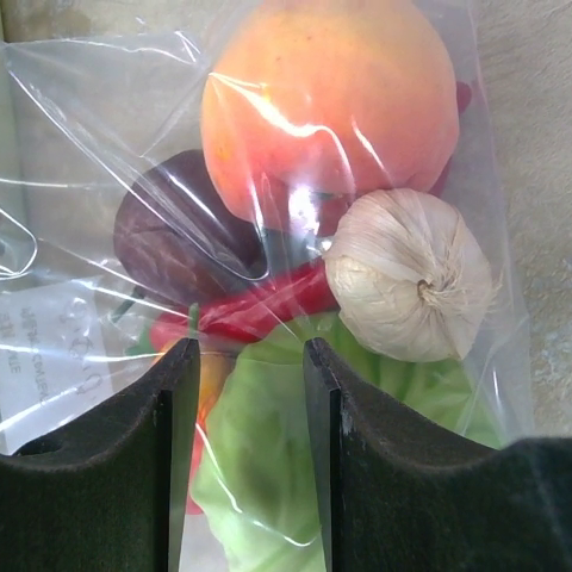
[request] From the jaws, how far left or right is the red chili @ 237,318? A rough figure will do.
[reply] 5 mm left
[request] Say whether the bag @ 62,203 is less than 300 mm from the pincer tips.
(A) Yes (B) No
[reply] A
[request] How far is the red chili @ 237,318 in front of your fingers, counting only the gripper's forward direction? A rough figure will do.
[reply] 19 mm
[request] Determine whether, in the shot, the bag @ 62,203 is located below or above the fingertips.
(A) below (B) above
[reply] B
